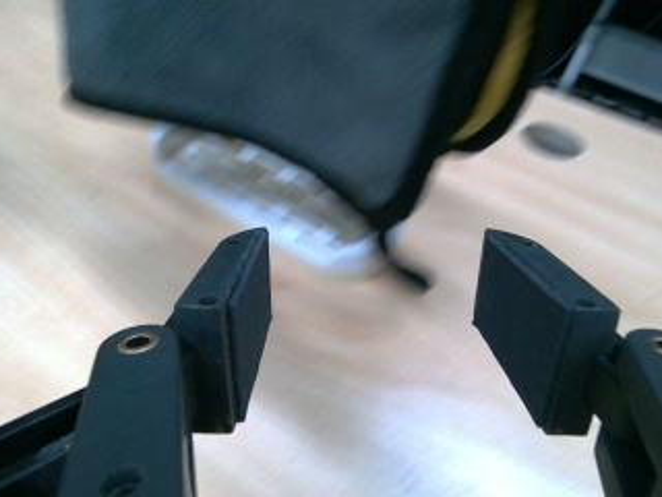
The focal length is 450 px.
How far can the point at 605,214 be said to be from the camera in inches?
11.98

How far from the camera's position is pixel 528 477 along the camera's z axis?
0.598 ft

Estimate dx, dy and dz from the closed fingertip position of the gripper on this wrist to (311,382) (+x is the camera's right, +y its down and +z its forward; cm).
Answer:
(-2.0, 5.4, 9.0)

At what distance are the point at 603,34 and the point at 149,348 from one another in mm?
1667

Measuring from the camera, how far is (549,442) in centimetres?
19.3

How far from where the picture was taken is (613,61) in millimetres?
1361

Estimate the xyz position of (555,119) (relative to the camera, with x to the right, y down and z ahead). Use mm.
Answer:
(196, -113, 388)

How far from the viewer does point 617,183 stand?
1.085ft

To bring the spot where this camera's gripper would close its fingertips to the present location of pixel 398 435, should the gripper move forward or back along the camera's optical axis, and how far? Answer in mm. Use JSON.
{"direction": "forward", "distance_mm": 77}

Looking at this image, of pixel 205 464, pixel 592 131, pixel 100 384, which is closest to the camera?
pixel 100 384

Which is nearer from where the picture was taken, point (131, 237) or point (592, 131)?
point (131, 237)

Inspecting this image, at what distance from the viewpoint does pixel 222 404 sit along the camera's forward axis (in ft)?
0.251

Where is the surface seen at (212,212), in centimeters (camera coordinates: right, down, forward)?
(-7.1, -2.2, 27.0)

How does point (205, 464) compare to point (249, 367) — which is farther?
point (205, 464)

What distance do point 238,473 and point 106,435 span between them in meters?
0.140

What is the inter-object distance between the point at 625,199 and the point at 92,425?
0.361 meters

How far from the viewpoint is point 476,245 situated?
10.69 inches

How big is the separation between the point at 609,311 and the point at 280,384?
155 mm

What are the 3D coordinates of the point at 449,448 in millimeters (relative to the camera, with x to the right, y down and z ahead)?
(50, 84, 188)

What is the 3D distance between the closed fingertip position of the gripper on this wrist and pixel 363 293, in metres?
0.128

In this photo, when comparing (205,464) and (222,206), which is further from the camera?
(222,206)

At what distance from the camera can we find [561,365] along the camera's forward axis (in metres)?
0.073

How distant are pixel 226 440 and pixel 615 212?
0.946ft

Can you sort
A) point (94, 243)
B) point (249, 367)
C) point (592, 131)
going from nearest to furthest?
1. point (249, 367)
2. point (94, 243)
3. point (592, 131)

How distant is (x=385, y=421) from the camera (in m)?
0.193

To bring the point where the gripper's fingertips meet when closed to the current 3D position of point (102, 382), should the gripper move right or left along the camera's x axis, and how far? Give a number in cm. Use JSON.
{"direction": "left", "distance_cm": 4.2}

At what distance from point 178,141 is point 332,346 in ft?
0.545
